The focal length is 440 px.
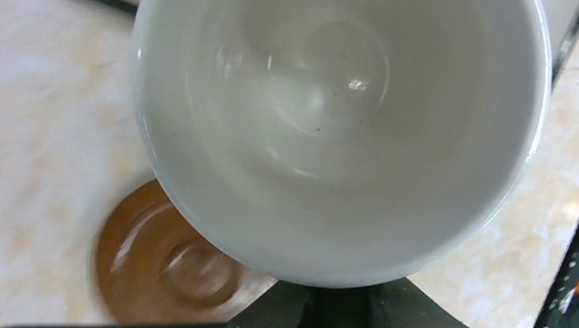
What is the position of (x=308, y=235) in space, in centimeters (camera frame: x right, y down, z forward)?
(0.4, 1.6, 9.7)

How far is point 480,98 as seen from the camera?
94 mm

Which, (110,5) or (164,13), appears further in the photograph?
(110,5)

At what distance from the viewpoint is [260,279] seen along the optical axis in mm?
242

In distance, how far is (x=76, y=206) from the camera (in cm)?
24.4

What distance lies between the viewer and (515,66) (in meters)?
0.09

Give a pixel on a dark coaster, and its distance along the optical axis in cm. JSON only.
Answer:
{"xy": [168, 263], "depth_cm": 23.9}

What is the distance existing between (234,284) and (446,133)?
6.79 inches

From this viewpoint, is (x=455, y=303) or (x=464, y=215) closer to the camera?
(x=464, y=215)

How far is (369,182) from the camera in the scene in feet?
0.36

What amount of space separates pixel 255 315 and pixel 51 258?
206 millimetres

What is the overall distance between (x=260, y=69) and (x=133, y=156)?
143 millimetres

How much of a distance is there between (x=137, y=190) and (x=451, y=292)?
0.611 feet

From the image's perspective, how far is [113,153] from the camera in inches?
9.40

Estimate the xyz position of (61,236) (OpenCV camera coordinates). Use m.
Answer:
(-0.120, 0.039, 0.246)

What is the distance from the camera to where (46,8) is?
8.98 inches

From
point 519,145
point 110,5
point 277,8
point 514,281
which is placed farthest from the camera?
point 514,281

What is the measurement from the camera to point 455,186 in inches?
3.68
